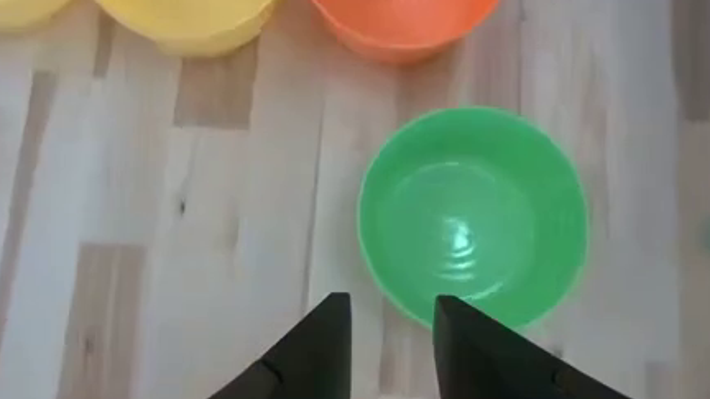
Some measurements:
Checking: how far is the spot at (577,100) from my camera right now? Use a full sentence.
The z-distance from the camera to the spot at (577,100) is 34.0 centimetres.
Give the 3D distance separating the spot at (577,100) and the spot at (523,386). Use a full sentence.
Between the spot at (577,100) and the spot at (523,386), the distance is 30.9 centimetres.
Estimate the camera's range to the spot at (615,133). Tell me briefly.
The depth of the spot at (615,133) is 33.7 centimetres.
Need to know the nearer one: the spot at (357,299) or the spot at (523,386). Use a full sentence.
Between the spot at (523,386) and the spot at (357,299), the nearer to the camera turns out to be the spot at (523,386).
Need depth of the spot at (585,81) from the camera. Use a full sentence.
The spot at (585,81) has a depth from the camera of 34.3 centimetres.
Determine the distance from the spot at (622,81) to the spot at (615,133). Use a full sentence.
In the real scene, the spot at (622,81) and the spot at (615,133) are separated by 3.6 centimetres, point to point.
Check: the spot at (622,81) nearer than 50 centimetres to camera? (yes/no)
Yes.
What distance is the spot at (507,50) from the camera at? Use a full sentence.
Judging by eye, the spot at (507,50) is 34.5 centimetres from the camera.
